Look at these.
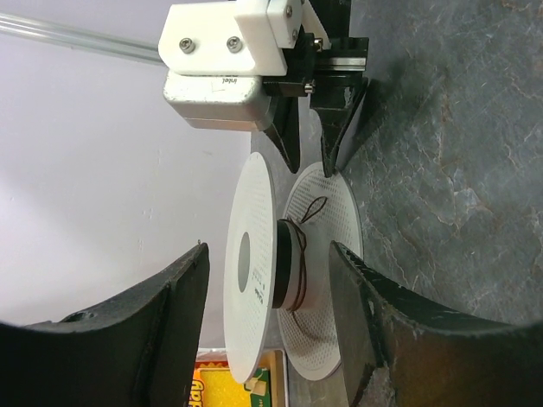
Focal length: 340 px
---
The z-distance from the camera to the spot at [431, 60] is 0.187 m.
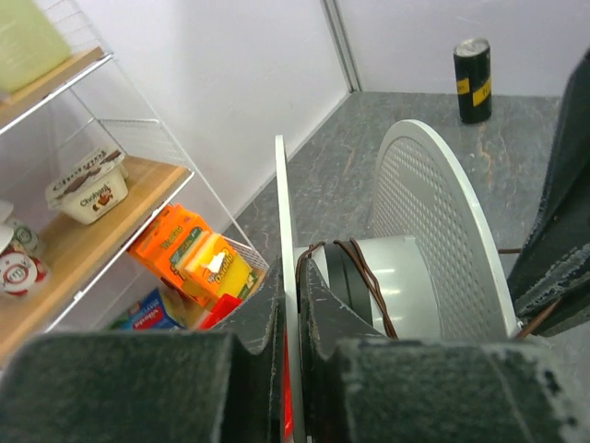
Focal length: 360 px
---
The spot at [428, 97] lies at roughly 0.811 m from the camera.
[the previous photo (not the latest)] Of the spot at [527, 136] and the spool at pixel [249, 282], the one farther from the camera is the spool at pixel [249, 282].
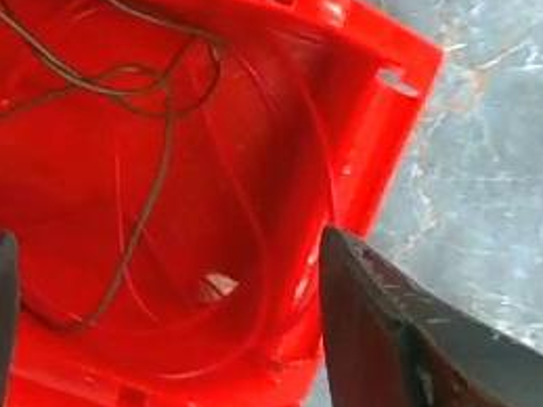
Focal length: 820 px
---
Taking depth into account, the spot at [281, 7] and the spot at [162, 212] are 0.107 m apart.
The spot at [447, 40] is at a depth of 0.282 m.
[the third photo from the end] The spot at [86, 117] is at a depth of 0.648 m.
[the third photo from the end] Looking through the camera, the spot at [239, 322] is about 0.288 m away.
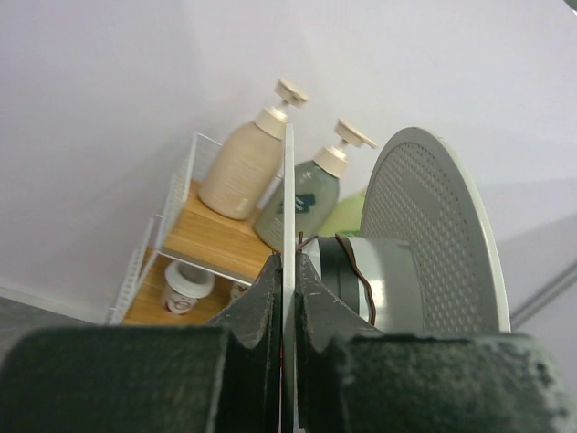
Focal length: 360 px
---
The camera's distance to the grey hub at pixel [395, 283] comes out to 0.163 m.
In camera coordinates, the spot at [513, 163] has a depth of 0.687 m.
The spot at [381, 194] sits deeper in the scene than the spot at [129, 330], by 0.178 m.
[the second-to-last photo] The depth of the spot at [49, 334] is 0.220 m.
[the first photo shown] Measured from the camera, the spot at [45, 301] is 0.514 m away.
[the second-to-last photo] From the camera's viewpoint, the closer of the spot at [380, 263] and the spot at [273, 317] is the spot at [380, 263].
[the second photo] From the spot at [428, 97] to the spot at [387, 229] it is 0.698 m.
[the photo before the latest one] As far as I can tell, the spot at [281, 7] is 0.198 m from the camera.
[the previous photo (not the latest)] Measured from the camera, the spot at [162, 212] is 0.283 m away.
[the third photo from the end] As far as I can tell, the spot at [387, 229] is 0.219 m from the camera.
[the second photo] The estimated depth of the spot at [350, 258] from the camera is 0.175 m.
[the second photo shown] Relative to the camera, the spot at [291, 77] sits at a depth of 0.841 m.
